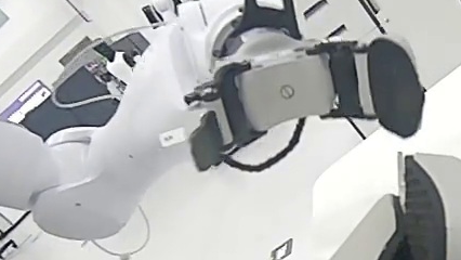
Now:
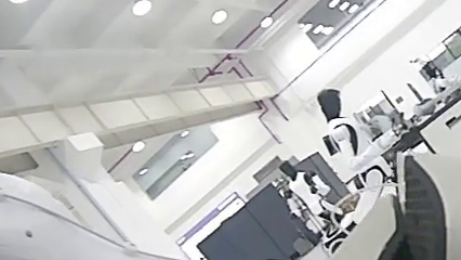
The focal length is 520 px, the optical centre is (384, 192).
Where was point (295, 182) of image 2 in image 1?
[114, 63]
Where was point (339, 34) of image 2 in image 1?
out of view
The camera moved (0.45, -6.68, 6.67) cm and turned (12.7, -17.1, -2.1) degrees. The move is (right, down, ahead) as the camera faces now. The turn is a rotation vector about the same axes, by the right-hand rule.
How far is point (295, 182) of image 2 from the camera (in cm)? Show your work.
Same point in image 1: (114, 63)
Lens distortion: too large to triangulate
Depth: about 437.3 cm
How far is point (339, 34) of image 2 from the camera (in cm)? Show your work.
Same point in image 1: out of view, so can't triangulate
Depth: about 612.6 cm
